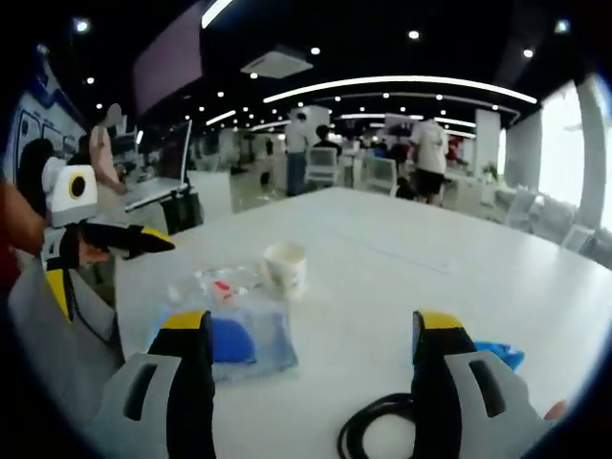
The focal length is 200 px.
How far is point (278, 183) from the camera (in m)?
4.845
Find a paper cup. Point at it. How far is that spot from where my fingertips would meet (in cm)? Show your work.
Where the fingertips would meet: pixel (327, 308), depth ≈ 12.8 cm
Paper cup: pixel (281, 267), depth ≈ 30.3 cm
Forward = object depth - fingertip depth = 30.3 - 12.8 = 17.5 cm
Right of the fingertips ≈ -5.5 cm
Down from the fingertips ≈ 0.8 cm
Total distance = √(forward² + right² + down²) = √(17.5² + (-5.5)² + 0.8²) = 18.4 cm
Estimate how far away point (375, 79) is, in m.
3.196
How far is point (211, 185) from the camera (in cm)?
190.1
